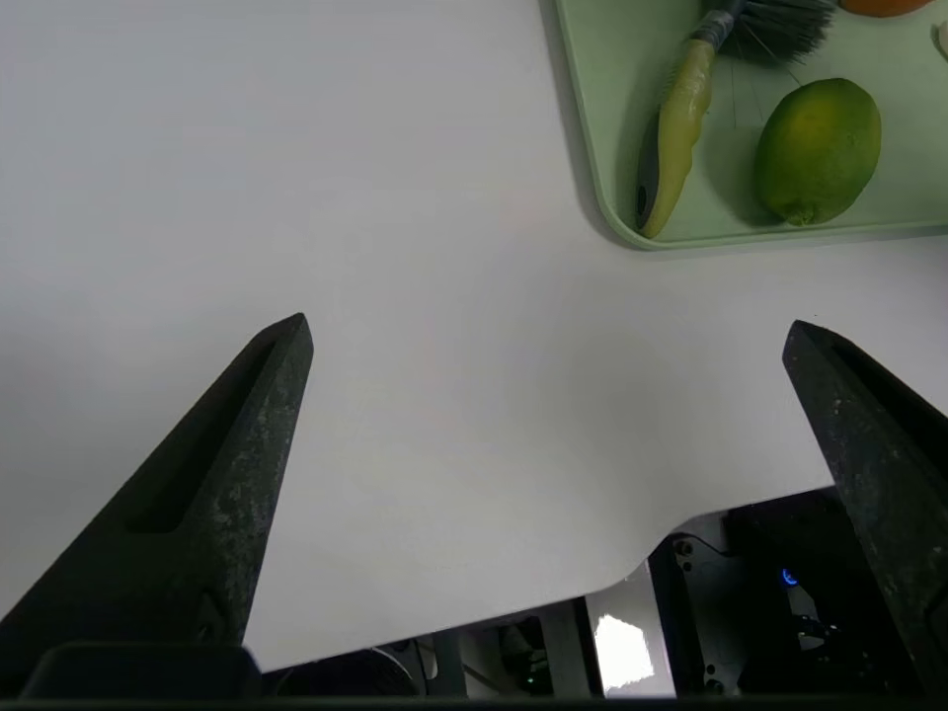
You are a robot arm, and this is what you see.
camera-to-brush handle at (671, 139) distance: 33.8 centimetres
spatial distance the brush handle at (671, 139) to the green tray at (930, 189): 20.7 centimetres
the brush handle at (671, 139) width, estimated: 2.6 centimetres
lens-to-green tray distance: 41.5 centimetres
